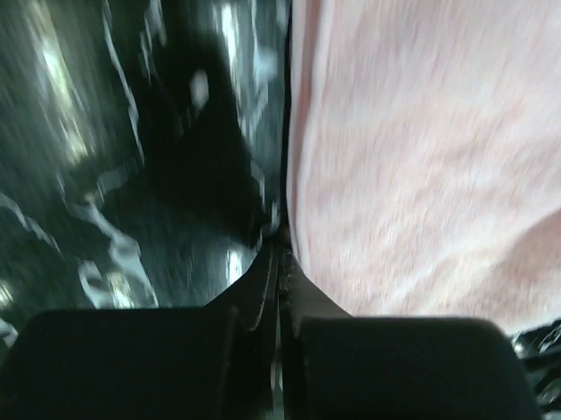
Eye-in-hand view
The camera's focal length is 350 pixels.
Given the spot at pixel (227, 180) and the spot at pixel (482, 196), the farther one from the lens is the spot at pixel (482, 196).
Straight-line distance, the spot at pixel (362, 138) to the spot at pixel (480, 103): 0.050 meters.
Measured from the camera, the spot at pixel (34, 194) is 0.109 meters away.
Out of the spot at pixel (376, 219) and the spot at pixel (362, 138), closest to the camera is the spot at pixel (362, 138).
In the real scene, the spot at pixel (34, 194) and the spot at pixel (376, 219) are separated by 0.127 meters, point to point.
The distance from the camera to the spot at pixel (480, 103) is 0.134 meters.
The Euclidean distance from the spot at pixel (482, 196) to the spot at pixel (227, 180) measures 0.121 meters.
